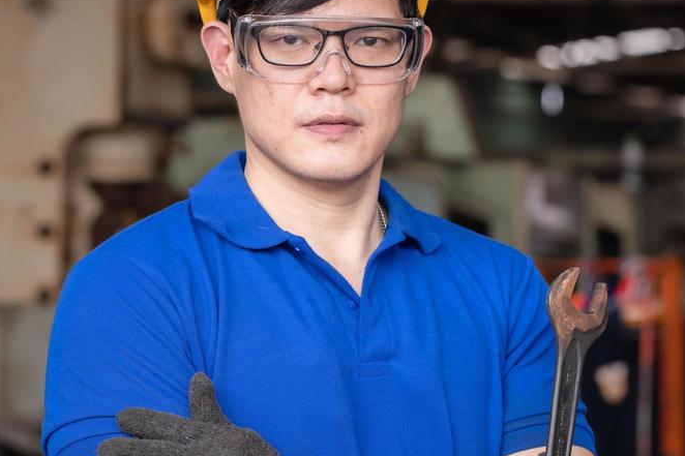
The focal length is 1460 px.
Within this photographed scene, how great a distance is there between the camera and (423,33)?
1.40 m

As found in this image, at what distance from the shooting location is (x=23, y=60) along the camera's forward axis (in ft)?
11.7

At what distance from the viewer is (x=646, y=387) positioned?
12.9ft

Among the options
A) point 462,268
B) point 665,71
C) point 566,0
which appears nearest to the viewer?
point 462,268

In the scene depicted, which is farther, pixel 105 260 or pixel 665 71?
pixel 665 71

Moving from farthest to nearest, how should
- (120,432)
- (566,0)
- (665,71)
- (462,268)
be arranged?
(665,71)
(566,0)
(462,268)
(120,432)

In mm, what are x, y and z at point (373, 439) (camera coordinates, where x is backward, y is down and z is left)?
(-1318, 192, -28)

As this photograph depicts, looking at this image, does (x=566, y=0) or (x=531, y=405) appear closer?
(x=531, y=405)

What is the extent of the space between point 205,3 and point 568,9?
44.9 feet

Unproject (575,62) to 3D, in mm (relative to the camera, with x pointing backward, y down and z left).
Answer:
(-16677, -1888, -2662)

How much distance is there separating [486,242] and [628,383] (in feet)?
7.79

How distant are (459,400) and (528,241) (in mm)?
3832

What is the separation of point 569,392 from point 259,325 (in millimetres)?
292

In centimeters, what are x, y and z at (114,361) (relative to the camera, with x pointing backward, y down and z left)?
(-123, 11, 19)

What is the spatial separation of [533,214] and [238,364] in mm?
4017

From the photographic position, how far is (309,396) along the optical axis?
50.5 inches

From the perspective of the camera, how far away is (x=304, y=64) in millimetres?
1332

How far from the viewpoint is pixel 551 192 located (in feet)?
18.1

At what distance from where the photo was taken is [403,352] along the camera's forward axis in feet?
4.39

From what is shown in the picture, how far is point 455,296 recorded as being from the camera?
1.42 metres

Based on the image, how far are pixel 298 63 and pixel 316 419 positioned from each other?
323mm

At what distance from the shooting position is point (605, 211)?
6.47m
